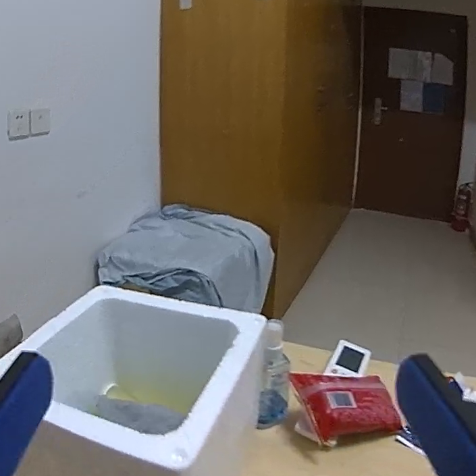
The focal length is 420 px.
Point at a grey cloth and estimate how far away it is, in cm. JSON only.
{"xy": [179, 250], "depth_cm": 155.7}
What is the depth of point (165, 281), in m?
1.44
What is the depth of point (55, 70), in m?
1.23
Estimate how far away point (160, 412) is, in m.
0.35
